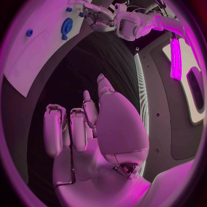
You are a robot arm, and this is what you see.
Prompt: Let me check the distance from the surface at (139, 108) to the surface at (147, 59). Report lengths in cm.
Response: 185.3

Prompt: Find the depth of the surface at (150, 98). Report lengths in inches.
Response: 45.7

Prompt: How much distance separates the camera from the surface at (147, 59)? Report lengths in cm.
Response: 166.8

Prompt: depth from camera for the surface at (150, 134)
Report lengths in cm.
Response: 83.8

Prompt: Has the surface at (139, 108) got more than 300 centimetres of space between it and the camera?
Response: No.

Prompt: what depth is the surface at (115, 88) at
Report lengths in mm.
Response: 853

